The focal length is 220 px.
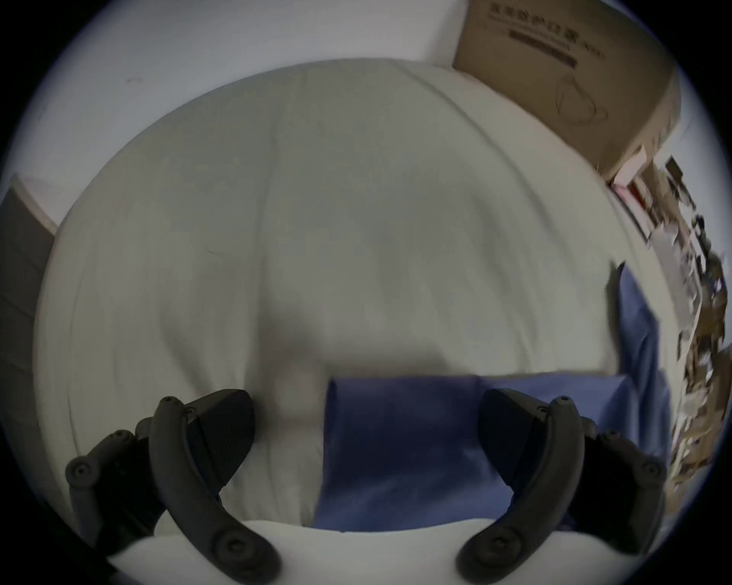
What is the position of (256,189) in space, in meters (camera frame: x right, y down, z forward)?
(-0.067, -0.063, 0.111)

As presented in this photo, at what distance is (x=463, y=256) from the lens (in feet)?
0.334

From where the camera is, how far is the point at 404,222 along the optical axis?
107 mm

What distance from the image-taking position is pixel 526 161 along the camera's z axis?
0.518 ft

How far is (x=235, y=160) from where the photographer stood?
0.123 meters

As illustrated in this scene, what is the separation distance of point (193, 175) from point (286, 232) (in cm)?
11.7

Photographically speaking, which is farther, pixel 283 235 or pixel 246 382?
pixel 283 235

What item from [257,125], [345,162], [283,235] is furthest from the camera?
[257,125]

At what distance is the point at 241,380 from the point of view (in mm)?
75

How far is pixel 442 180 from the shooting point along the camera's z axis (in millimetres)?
124

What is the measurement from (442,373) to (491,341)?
28 millimetres

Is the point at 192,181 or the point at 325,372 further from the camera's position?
the point at 192,181

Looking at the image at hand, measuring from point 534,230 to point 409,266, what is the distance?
10.3 cm

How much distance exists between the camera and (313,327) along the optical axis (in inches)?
3.29

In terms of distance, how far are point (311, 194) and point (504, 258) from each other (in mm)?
114

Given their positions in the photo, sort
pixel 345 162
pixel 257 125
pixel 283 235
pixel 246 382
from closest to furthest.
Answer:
pixel 246 382 → pixel 283 235 → pixel 345 162 → pixel 257 125

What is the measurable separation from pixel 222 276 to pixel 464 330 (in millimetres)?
114

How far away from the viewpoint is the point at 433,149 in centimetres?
13.9

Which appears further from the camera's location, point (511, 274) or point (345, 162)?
point (345, 162)

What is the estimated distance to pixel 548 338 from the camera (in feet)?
0.288

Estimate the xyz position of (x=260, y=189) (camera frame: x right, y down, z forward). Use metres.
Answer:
(-0.064, -0.062, 0.111)

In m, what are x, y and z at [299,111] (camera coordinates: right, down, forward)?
(-0.065, -0.178, 0.156)

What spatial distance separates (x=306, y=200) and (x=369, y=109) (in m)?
0.144
